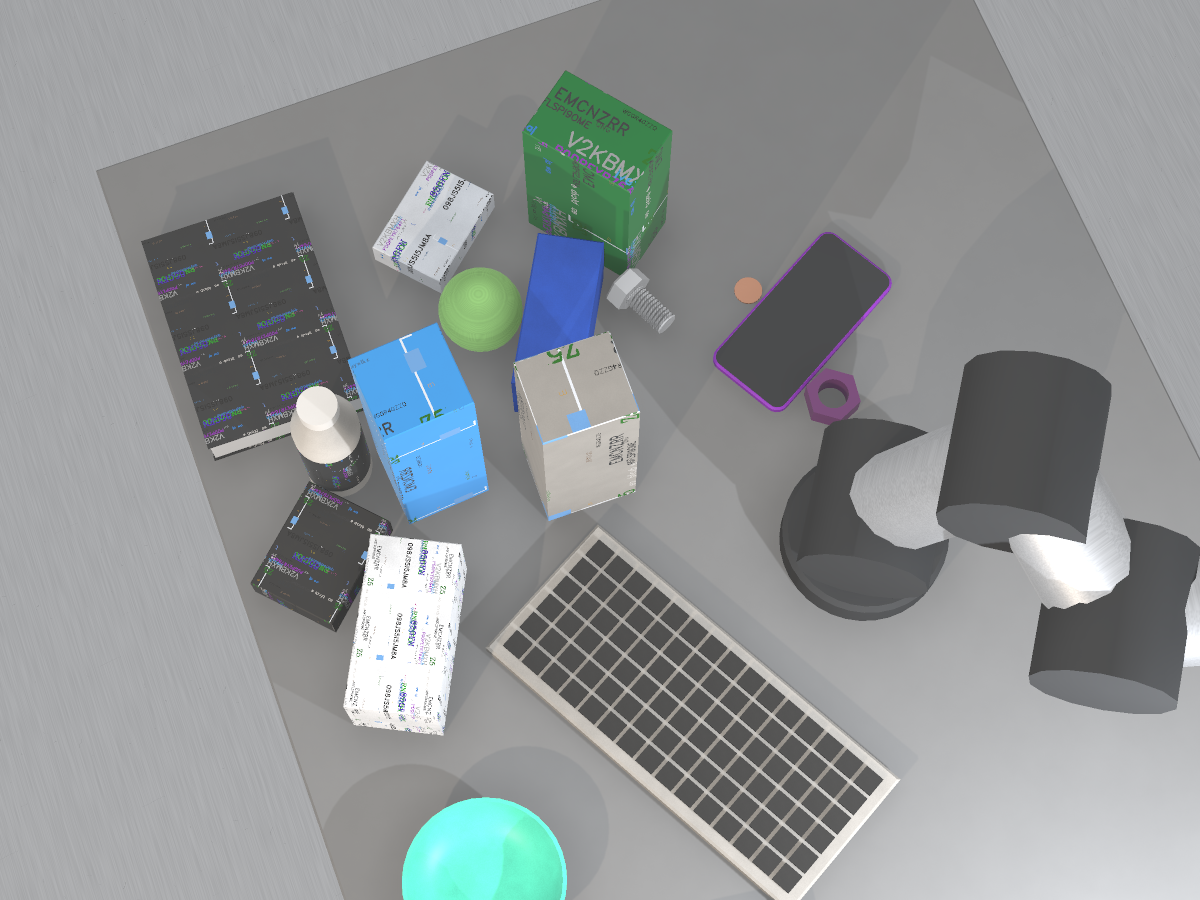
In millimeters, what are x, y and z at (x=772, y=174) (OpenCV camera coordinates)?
(142, -228, 1750)

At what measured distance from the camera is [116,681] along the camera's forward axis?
7.698 feet

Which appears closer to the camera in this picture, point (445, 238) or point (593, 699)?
point (593, 699)

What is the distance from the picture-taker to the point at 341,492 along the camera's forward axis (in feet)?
5.423

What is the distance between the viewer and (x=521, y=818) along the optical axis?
1567 mm

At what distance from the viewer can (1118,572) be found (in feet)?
4.483

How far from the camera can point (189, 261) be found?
5.549ft

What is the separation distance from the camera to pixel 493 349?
1.676m

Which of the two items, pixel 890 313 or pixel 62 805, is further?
pixel 62 805

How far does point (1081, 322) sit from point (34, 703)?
125.2 centimetres

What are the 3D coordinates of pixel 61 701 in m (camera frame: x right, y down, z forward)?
(-0.595, 0.278, 2.340)

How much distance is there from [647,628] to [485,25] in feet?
3.912

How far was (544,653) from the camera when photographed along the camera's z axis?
1609mm

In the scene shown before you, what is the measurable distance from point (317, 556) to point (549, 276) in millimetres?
280

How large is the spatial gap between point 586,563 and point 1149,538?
17.63 inches

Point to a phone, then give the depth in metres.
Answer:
(802, 321), 1.701 metres

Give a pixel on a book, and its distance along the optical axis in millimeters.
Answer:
[249,321], 1676 millimeters

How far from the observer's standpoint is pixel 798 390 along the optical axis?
5.524 ft
